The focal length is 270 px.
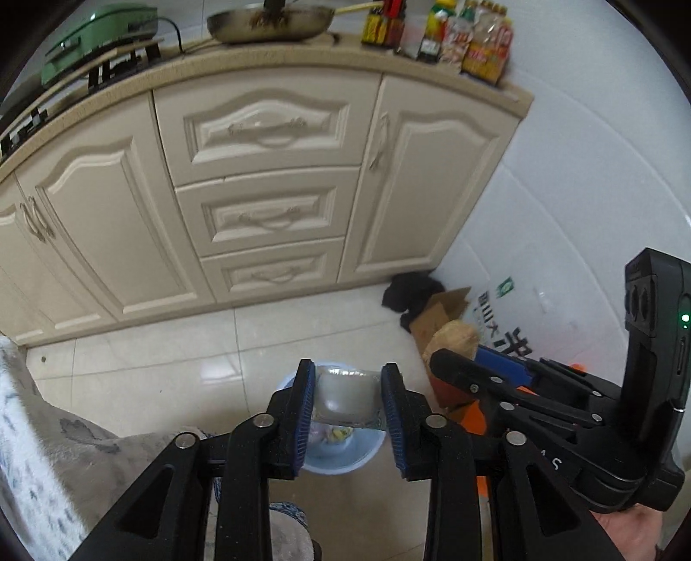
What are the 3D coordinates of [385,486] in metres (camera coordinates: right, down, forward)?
(0.111, 0.564, 0.688)

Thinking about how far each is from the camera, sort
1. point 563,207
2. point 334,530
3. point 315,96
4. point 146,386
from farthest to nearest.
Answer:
point 146,386 → point 334,530 → point 563,207 → point 315,96

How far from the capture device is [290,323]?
0.939 meters

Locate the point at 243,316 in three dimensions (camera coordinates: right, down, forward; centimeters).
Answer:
(-37.5, 5.5, 92.0)

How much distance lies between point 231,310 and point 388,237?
0.599 m

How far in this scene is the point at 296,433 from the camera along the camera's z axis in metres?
0.075

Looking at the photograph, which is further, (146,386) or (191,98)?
(146,386)

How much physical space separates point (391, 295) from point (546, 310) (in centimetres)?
58.2

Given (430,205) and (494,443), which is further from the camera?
(430,205)

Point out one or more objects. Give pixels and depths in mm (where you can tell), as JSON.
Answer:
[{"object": "patterned tablecloth", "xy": [34, 453]}, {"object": "white block", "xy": [346, 394], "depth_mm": 117}, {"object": "light blue bin", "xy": [372, 448]}]

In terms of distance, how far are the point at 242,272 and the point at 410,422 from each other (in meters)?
0.755

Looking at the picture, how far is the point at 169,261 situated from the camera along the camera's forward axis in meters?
0.606

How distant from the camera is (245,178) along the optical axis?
497mm

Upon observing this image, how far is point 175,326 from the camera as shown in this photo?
33.52 inches

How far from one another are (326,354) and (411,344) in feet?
1.035

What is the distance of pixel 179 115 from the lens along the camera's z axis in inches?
12.64

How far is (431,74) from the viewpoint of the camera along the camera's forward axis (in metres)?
0.377

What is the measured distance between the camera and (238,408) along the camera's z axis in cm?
76.2
